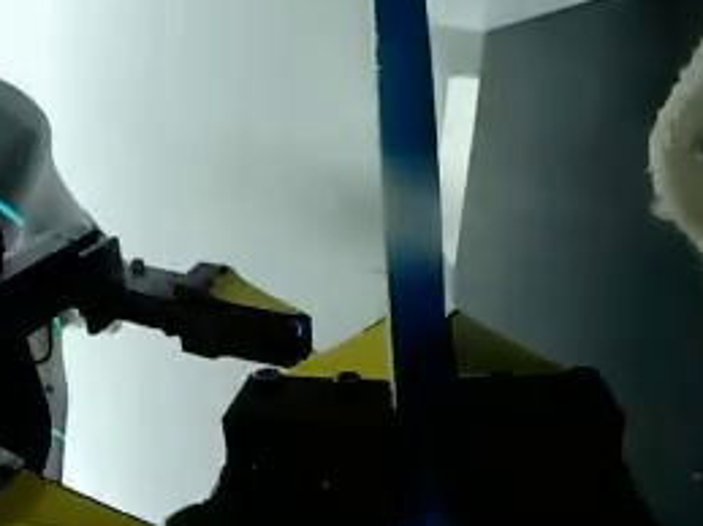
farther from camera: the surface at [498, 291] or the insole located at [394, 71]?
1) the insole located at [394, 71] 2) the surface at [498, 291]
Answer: 2
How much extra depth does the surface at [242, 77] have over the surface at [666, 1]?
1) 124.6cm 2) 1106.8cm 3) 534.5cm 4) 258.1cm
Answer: 1
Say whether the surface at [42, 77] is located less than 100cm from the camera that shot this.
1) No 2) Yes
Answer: 1
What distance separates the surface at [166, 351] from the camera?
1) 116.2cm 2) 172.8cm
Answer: 2
